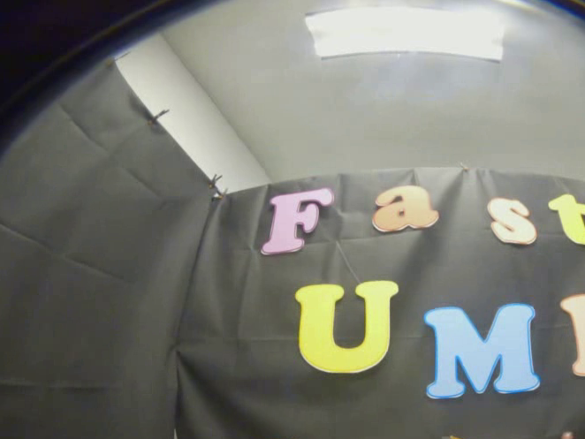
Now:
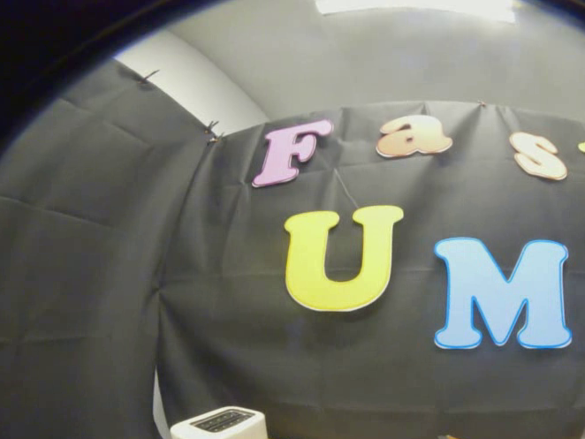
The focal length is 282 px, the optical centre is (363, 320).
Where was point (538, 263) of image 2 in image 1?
[510, 324]
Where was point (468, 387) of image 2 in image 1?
[456, 427]
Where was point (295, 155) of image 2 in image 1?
[300, 225]
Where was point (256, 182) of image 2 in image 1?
[265, 249]
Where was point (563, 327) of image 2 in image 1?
[532, 374]
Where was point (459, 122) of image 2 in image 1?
[444, 190]
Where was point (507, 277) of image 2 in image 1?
[484, 338]
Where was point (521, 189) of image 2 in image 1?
[496, 256]
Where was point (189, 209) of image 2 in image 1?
[201, 270]
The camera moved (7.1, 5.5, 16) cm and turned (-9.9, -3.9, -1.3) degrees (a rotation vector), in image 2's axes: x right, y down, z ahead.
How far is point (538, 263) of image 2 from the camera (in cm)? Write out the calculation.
Match in image 1: (510, 324)
Lens distortion: too large to triangulate
Depth ≈ 65.3 cm
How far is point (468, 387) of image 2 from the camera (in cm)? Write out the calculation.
Match in image 1: (456, 427)
Lens distortion: too large to triangulate
Depth ≈ 66.0 cm
